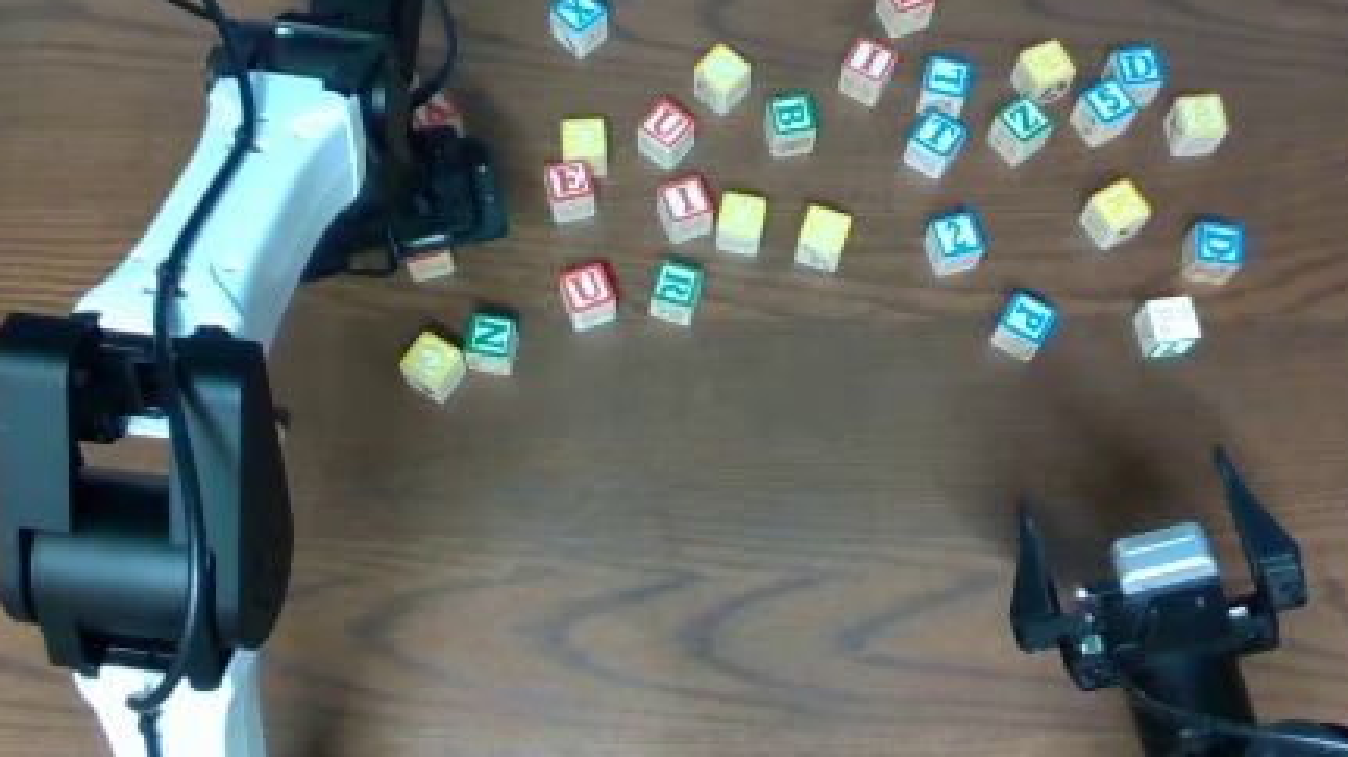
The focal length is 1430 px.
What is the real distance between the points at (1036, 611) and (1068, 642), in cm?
2.2
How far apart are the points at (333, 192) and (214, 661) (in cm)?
21.8
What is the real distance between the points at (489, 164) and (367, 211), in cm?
10.0
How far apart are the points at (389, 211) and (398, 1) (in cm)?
11.4
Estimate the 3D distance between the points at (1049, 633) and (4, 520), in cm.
48.6
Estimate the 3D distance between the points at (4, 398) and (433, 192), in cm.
37.2
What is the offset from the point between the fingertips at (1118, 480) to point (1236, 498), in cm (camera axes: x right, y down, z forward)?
4.4, 0.7, -4.7
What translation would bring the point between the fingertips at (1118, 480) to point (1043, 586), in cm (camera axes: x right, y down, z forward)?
-4.9, 5.3, -3.2
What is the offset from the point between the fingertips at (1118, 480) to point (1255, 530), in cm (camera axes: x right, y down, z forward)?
4.7, 2.1, -6.3
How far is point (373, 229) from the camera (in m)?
0.81
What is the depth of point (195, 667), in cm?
53.8
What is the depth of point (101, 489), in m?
0.53
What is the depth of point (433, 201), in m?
0.84
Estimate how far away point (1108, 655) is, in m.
0.70
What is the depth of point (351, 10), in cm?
72.6
